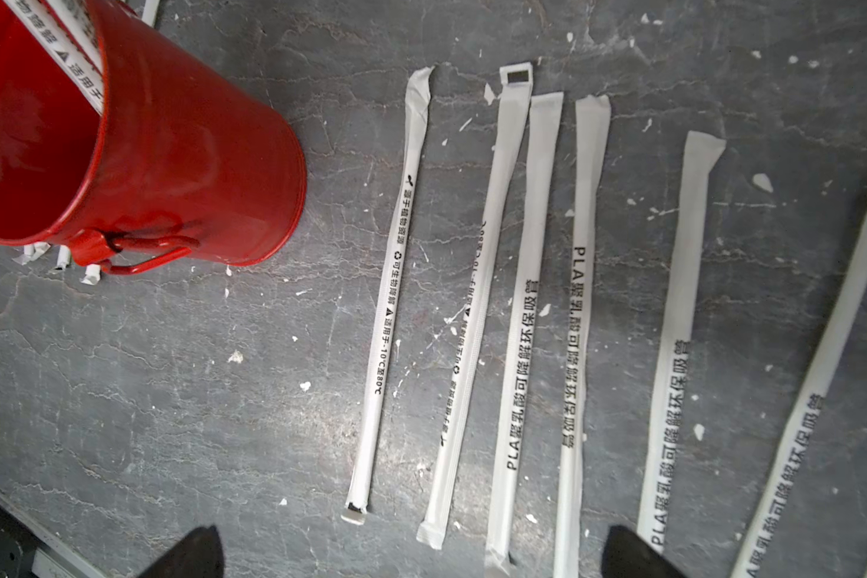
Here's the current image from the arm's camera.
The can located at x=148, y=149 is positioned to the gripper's left.
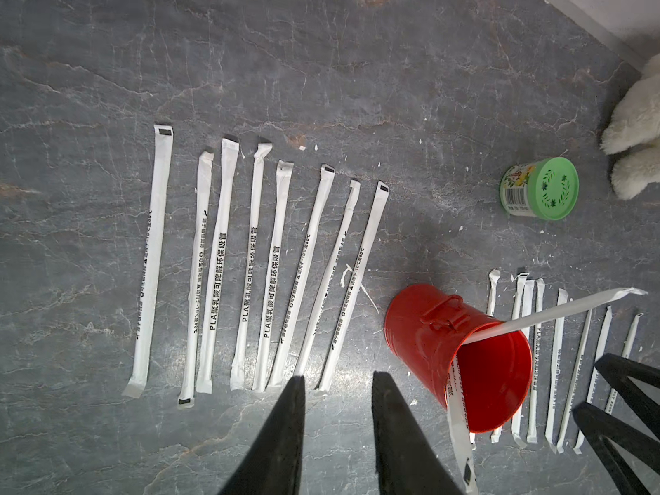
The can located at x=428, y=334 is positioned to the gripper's right.
